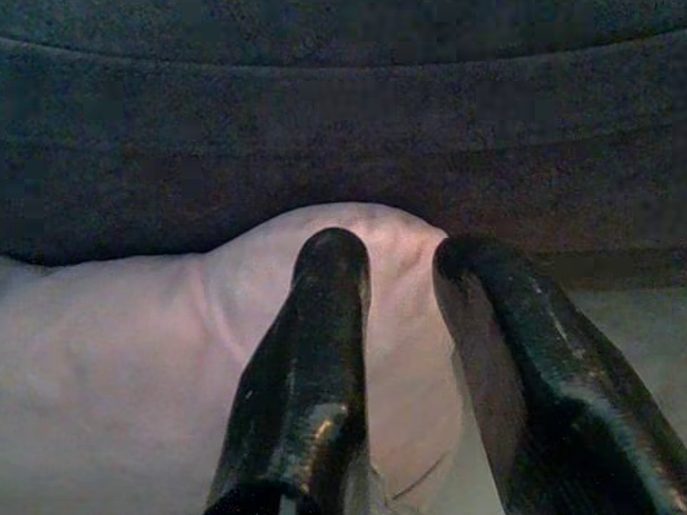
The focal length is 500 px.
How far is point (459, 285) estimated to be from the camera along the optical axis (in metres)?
0.09

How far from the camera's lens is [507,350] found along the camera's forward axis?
64 millimetres

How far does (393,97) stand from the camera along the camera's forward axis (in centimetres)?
21.3

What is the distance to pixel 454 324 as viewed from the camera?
0.319ft

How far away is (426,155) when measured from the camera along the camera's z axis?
0.771 feet

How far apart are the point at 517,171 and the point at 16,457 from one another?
0.985 ft

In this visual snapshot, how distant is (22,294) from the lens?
0.849 ft

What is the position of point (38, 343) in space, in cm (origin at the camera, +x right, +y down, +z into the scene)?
(-15.3, 4.3, 25.0)

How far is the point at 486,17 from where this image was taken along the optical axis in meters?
0.19

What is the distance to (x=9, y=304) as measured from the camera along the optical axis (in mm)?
256

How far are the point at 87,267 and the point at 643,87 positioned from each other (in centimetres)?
28.4

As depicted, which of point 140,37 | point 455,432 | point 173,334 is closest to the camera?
point 140,37

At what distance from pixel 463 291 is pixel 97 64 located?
18.9 cm

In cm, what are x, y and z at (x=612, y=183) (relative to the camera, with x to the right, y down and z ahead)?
(13.9, -3.8, 24.9)

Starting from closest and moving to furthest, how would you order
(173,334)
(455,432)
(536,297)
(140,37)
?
(536,297)
(140,37)
(173,334)
(455,432)

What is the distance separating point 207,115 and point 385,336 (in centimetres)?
13.0

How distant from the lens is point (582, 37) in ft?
0.65

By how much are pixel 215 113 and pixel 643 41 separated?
18.3 cm

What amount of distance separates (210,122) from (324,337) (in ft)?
0.60

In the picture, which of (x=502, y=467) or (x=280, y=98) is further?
(x=280, y=98)

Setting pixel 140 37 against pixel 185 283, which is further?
pixel 185 283

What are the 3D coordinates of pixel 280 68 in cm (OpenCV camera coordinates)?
(-2.6, -7.9, 20.4)

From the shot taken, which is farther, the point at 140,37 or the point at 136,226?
the point at 136,226
